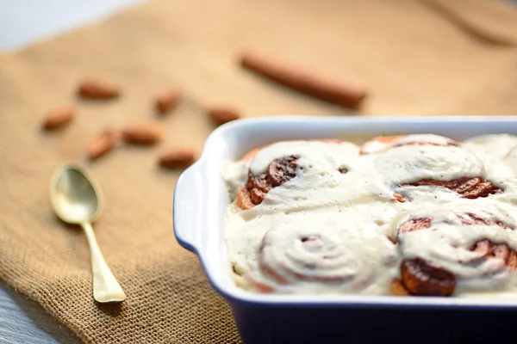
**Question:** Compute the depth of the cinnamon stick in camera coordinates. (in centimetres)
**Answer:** 64.1cm

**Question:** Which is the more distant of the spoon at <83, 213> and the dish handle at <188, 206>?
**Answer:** the spoon

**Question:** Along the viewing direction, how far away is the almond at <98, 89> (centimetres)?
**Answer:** 63.8cm

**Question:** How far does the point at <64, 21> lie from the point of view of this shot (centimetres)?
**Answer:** 75.5cm

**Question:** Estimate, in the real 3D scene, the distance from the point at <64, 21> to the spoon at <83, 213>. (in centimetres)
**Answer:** 25.7cm

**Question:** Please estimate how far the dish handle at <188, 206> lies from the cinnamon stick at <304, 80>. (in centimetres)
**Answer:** 20.7cm

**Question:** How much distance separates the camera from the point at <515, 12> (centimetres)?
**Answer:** 68.3cm

